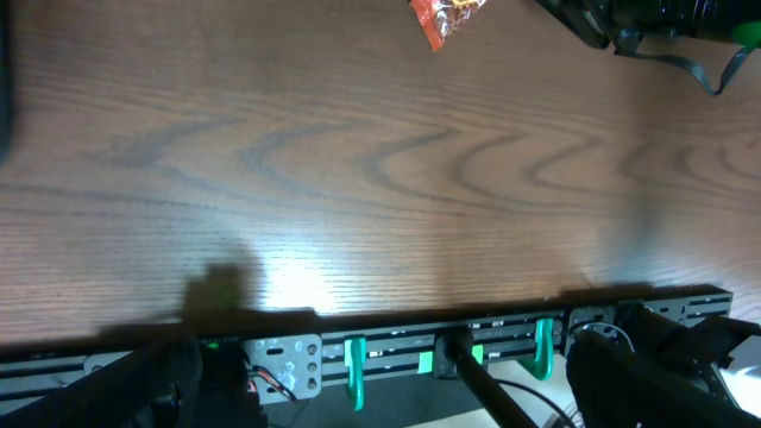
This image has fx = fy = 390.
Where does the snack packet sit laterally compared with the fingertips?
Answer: Roughly 0.050 m right.
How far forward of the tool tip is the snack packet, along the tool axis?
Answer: I'd say 0.355 m.
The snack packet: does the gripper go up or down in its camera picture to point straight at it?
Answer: Should be up.
